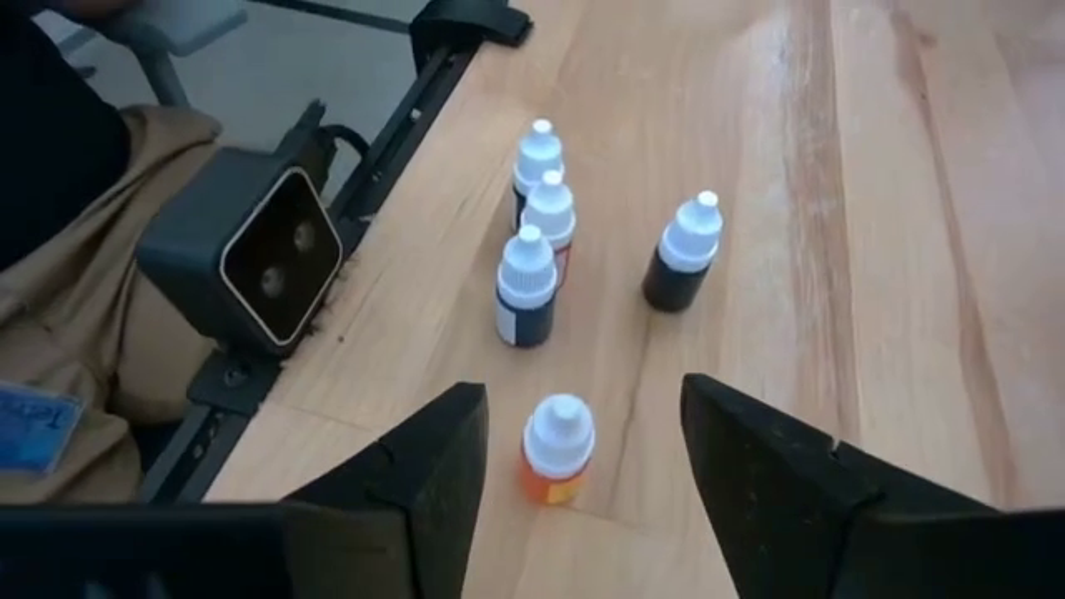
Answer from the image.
Give your best guess for how wide the small white-capped food colouring bottle seen at (526, 275) is. Report lengths in millimeters. Reply in plain English.
The small white-capped food colouring bottle seen at (526, 275): about 17 mm.
Report the depth value at the small white-capped food colouring bottle seen at (526, 275). Report lengths in millimeters. Tell me briefly.
Approximately 154 mm.
Could you figure out which of the dark-labelled vial seen at (683, 258) and the orange-bodied vial seen at (559, 426) is farther away? Answer in a sentence.
The dark-labelled vial is farther.
What's the actual width across the dark-labelled vial seen at (683, 258) in millimeters? Answer in a sentence.
I'd say 17 mm.
